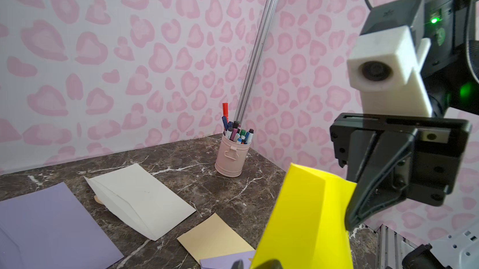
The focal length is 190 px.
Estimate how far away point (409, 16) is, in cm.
11.4
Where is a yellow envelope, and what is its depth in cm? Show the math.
Position in the image: (211, 240)
Endpoints: (196, 260), (232, 229)
Apparent size = √((232 - 196)² + (260 - 229)²) = 48 px
Physical size ≈ 10.2 cm
Distance from the camera = focal length · physical size / apparent size = 190 · 10.2 / 48 = 40.4 cm
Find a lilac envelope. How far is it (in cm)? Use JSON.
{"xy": [50, 247], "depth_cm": 30.3}
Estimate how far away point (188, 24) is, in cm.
55.2
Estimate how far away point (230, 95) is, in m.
0.828
